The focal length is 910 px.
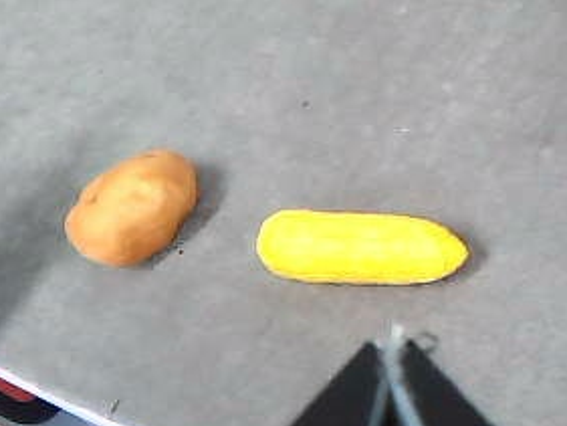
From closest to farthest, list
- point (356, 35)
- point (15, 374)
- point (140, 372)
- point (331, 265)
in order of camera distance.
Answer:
point (331, 265) < point (140, 372) < point (15, 374) < point (356, 35)

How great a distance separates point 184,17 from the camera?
0.790 m

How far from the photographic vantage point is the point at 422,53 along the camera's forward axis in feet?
2.115

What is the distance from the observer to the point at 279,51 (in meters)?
0.712

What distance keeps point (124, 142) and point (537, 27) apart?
1.081 feet

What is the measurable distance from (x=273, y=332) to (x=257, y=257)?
0.060m

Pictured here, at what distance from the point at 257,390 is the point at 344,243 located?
0.102 meters

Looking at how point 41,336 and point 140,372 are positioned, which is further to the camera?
point 41,336

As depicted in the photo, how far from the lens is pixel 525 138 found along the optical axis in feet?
1.848

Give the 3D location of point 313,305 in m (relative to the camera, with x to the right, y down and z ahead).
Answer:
(0.019, 0.057, 0.565)

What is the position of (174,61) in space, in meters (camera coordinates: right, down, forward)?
(-0.089, -0.125, 0.761)

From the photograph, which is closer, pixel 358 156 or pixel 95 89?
pixel 358 156

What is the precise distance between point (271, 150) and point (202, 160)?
0.185 ft

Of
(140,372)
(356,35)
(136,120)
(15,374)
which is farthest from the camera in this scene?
(136,120)

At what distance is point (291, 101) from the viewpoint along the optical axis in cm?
67.6

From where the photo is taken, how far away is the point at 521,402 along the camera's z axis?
471 millimetres

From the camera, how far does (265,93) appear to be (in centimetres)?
69.2

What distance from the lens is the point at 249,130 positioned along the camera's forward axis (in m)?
0.678

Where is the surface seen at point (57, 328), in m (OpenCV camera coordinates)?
(-0.152, 0.078, 0.648)

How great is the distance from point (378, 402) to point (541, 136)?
1.579ft

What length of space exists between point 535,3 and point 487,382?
28.7 centimetres

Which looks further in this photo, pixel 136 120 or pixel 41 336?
pixel 136 120

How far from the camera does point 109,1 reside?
849mm
